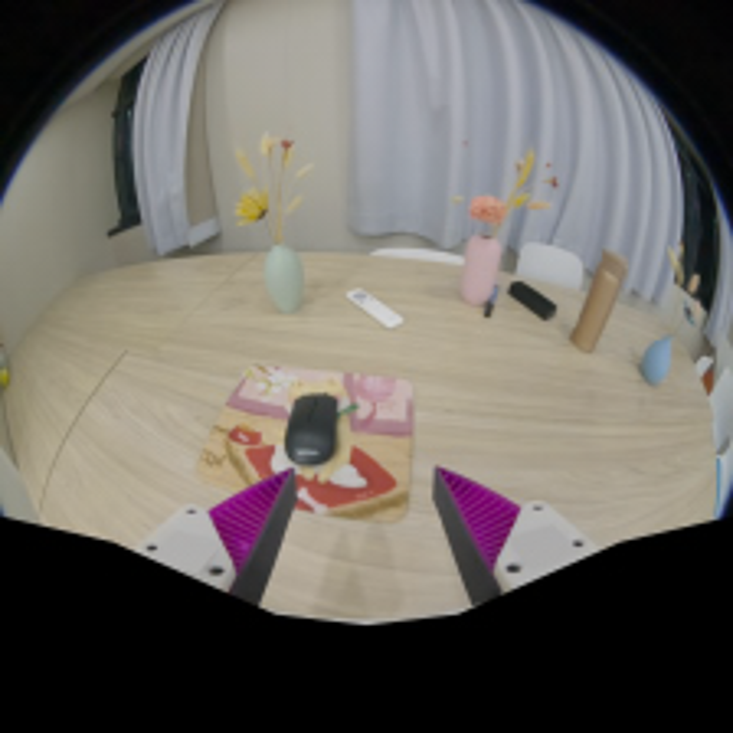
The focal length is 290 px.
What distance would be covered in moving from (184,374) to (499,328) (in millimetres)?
575

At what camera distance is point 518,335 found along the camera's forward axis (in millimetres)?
496

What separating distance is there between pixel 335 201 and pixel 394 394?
96.9 cm

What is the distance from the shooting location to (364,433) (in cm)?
34.1

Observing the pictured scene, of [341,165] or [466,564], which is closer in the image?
[466,564]

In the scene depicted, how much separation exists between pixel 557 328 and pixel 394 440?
459 millimetres

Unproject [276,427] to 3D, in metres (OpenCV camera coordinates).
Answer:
(-0.114, 0.077, 0.343)

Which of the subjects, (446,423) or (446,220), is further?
(446,220)

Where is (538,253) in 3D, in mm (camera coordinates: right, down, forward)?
(691, -451, 939)

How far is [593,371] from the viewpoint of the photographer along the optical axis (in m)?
0.42

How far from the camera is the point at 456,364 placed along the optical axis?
43.5cm

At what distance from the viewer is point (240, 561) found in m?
0.07

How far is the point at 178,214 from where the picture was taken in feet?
2.95

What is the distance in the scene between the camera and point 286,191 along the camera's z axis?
101.0 cm

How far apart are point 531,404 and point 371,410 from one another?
240 mm

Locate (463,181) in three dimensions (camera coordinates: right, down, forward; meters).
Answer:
(0.332, -0.635, 0.799)

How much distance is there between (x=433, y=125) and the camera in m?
0.72

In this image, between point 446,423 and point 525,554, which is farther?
point 446,423

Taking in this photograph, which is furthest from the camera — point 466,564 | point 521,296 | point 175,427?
point 521,296

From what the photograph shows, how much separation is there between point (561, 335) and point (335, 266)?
0.56 m

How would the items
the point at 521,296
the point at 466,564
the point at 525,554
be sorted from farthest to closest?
the point at 521,296 > the point at 466,564 > the point at 525,554

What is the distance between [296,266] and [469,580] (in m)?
0.50

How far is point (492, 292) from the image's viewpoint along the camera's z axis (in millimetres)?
547
